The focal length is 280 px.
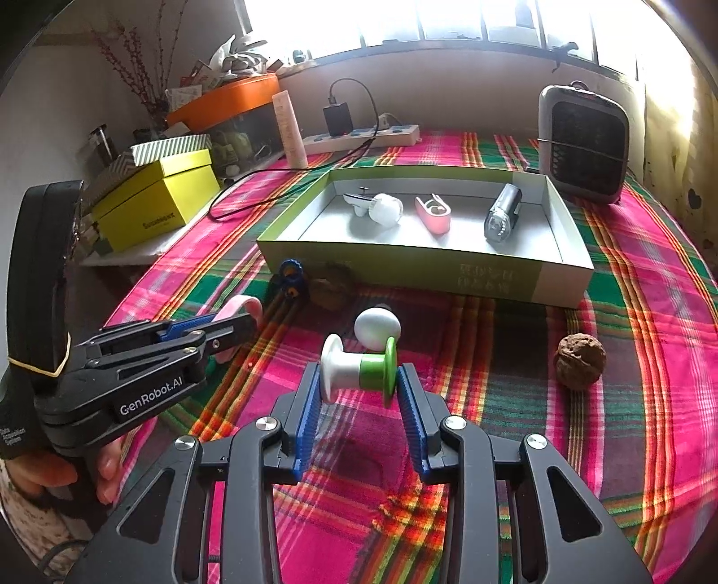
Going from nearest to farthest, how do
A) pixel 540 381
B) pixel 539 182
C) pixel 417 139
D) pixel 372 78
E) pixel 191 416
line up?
1. pixel 540 381
2. pixel 191 416
3. pixel 539 182
4. pixel 417 139
5. pixel 372 78

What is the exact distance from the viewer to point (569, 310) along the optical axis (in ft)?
0.470

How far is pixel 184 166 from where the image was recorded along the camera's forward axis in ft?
1.227

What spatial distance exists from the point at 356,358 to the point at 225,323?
3.38 inches

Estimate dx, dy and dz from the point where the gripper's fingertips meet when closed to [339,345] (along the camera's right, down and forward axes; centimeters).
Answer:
(-0.9, -1.7, -0.7)

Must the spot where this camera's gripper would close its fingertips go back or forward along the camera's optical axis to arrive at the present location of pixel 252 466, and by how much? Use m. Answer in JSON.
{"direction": "back", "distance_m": 0.071}

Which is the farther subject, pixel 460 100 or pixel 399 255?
pixel 460 100

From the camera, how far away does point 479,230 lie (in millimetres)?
216

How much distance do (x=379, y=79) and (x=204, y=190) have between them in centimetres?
44.7

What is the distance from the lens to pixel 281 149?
61.8 cm

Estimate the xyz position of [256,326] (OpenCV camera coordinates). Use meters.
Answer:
(-0.065, 0.017, 0.173)

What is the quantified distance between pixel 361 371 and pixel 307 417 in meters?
0.037

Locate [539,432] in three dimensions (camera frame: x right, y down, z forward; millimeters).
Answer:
(90, 65, 103)

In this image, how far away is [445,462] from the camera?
0.064 meters

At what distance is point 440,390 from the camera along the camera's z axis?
5.24 inches

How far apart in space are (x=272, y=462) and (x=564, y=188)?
360 mm

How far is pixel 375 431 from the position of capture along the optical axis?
0.411 ft

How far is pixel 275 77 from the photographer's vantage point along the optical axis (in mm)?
478

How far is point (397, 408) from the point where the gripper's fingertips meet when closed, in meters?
0.026

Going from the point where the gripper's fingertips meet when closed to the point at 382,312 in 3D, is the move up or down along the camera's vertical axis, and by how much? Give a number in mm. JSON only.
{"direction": "up", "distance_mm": 30}

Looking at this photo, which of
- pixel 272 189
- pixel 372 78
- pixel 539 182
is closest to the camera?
pixel 539 182

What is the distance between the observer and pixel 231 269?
25.4 cm

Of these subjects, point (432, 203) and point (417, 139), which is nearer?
point (432, 203)

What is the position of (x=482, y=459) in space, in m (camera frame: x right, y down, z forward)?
(0.033, 0.042, 0.059)

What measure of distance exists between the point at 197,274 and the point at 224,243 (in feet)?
0.174

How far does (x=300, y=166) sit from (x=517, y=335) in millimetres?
424

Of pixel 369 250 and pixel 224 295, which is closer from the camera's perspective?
pixel 369 250
